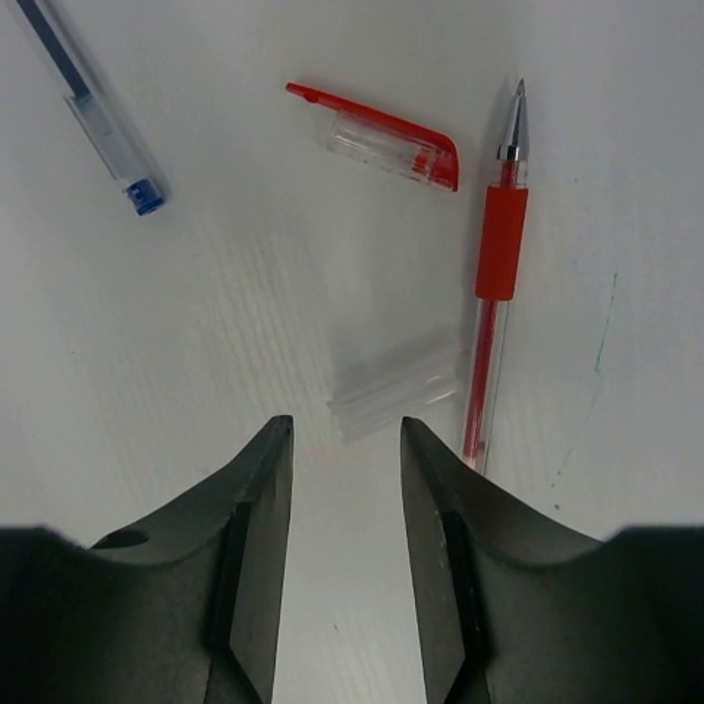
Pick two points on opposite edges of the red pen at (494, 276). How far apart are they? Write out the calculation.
Real size ≈ 1.0 cm
Opposite edges: (478, 274), (515, 279)
Apparent size = √((515 - 478)² + (279 - 274)²) = 37 px
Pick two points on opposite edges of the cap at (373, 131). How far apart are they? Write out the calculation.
Real size ≈ 1.3 cm
Opposite edges: (363, 160), (380, 112)
Apparent size = √((380 - 363)² + (160 - 112)²) = 51 px
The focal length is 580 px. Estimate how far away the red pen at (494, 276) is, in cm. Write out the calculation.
Depth = focal length · real size / apparent size = 580 · 1.0 / 37 = 15.7 cm
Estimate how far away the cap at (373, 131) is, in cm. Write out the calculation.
Depth = focal length · real size / apparent size = 580 · 1.3 / 51 = 14.8 cm
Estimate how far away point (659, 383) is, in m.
0.165
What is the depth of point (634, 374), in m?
0.165
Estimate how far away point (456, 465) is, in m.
0.109
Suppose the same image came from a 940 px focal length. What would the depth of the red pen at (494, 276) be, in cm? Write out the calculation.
Depth = focal length · real size / apparent size = 940 · 1.0 / 37 = 25.4 cm
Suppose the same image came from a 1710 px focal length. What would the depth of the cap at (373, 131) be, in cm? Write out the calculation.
Depth = focal length · real size / apparent size = 1710 · 1.3 / 51 = 43.6 cm
